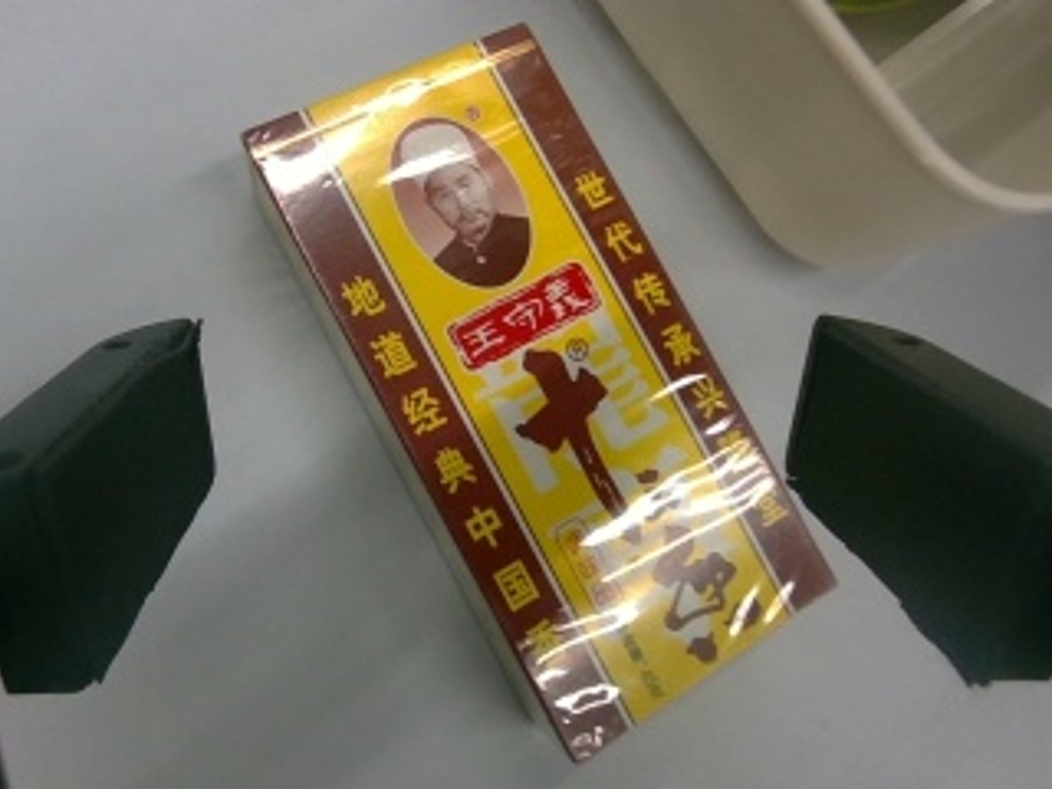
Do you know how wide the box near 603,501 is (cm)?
Approx. 6.0 cm.
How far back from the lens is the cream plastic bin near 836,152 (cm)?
Approx. 12.7 cm.
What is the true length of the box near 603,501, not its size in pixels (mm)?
Approx. 119 mm.
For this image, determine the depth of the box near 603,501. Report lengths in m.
Approx. 0.123 m.
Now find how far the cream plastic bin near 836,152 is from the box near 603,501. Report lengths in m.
Approx. 0.075 m.
